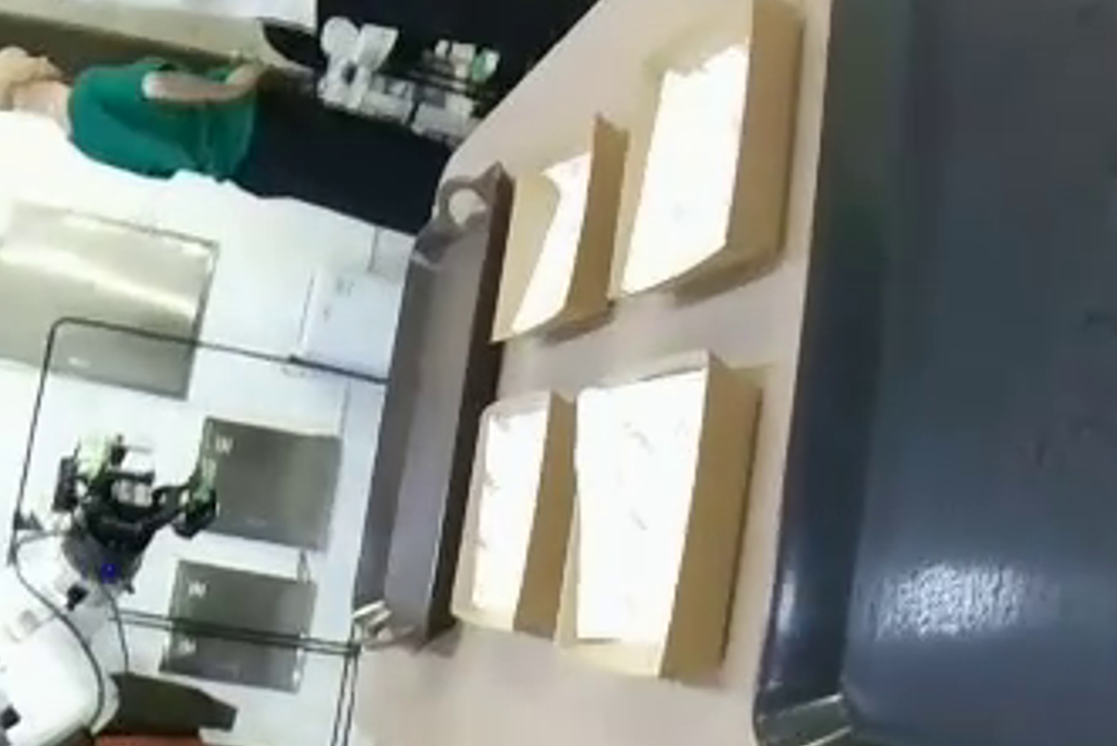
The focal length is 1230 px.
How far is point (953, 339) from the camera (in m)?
0.392
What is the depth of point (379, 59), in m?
2.810
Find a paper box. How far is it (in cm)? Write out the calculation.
Pixel: (666, 433)
Edge pixels: (633, 673), (672, 362)
Span in pixels = √((672 − 633)² + (673 − 362)²) = 313 px
True span ≈ 14.8 cm
Depth = focal length × true span ÷ span in pixels = 1230 × 14.8 ÷ 313 = 58.2 cm
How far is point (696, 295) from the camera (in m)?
0.617
